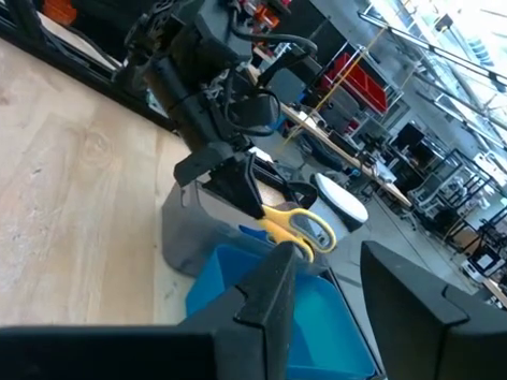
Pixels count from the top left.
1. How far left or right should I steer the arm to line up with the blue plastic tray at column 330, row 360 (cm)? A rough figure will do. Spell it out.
Right by three centimetres
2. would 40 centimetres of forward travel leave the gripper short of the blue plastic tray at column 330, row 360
No
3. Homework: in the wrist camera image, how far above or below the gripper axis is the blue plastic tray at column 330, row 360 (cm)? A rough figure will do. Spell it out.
Down by twenty-six centimetres
